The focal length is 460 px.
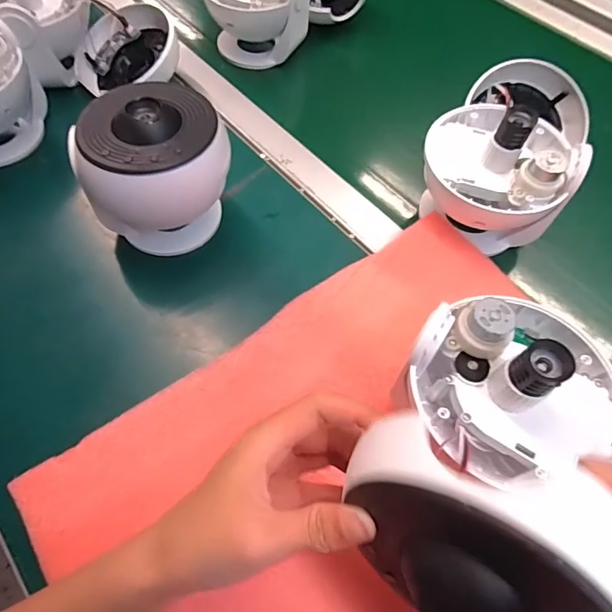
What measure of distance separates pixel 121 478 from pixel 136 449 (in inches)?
0.79

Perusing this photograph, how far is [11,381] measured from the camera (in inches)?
13.70

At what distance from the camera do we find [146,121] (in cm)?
32.9

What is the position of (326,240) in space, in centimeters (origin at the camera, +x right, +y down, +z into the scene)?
(1.9, -6.2, 43.2)

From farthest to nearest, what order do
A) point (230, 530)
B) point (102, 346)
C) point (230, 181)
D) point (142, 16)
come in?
point (142, 16)
point (230, 181)
point (102, 346)
point (230, 530)

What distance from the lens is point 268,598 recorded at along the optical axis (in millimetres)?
263

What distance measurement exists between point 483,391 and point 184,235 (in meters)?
0.28

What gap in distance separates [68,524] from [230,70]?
55.8cm

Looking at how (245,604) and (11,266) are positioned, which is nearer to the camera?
(245,604)

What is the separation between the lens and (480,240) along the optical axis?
43.6 centimetres

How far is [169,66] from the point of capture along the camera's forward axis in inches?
18.62

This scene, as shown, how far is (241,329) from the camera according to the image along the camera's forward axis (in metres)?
0.42

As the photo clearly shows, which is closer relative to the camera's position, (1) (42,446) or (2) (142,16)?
(1) (42,446)

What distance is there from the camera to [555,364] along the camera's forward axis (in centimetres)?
24.3

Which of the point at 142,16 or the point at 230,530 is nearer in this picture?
the point at 230,530

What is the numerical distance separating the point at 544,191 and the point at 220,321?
0.29 meters

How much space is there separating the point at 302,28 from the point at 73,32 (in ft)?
0.83

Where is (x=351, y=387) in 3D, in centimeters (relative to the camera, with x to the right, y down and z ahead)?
(3.4, 6.1, 34.5)

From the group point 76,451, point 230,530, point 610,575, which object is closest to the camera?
point 610,575

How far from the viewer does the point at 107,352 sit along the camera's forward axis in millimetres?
376

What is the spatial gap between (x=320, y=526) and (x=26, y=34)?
509 mm

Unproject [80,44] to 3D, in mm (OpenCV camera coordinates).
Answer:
(-247, -287, 488)

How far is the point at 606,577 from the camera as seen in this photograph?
0.15m
